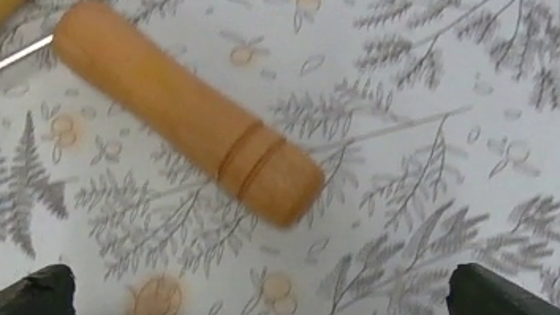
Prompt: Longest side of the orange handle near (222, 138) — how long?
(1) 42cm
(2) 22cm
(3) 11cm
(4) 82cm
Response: 3

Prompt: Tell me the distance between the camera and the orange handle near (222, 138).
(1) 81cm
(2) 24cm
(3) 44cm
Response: 2

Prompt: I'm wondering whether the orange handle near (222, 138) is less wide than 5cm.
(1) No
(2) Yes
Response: 2

